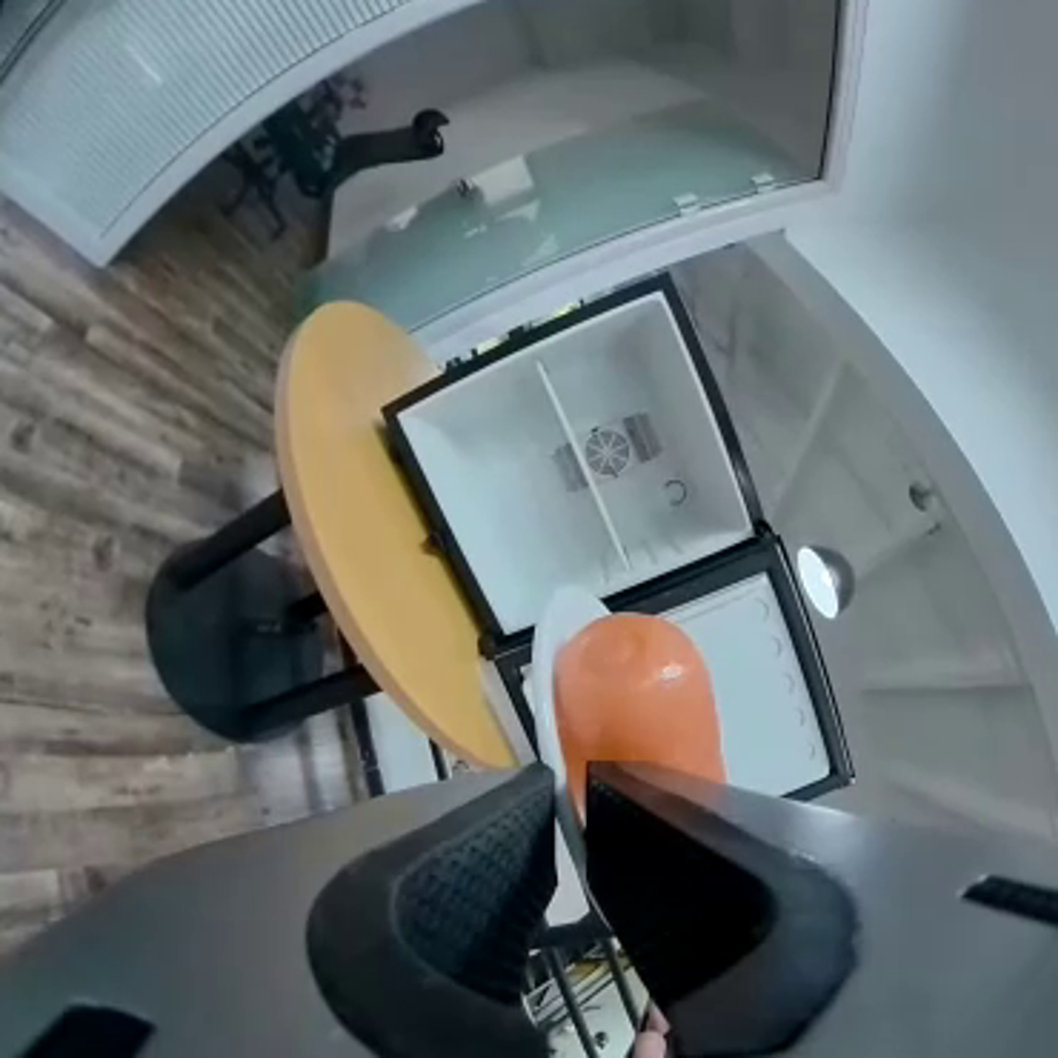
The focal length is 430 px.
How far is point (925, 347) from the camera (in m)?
1.205
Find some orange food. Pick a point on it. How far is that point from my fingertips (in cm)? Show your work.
Where the fingertips would meet: at (597, 749), depth ≈ 11.0 cm
Orange food: at (633, 690), depth ≈ 11.2 cm
Ahead = object depth - fingertip depth = 11.2 - 11.0 = 0.2 cm
Right of the fingertips ≈ 1.0 cm
Down from the fingertips ≈ -1.6 cm
Distance = √(ahead² + right² + down²) = √(0.2² + 1.0² + (-1.6)²) = 1.9 cm
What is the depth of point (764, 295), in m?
2.832
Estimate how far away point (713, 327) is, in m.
3.316
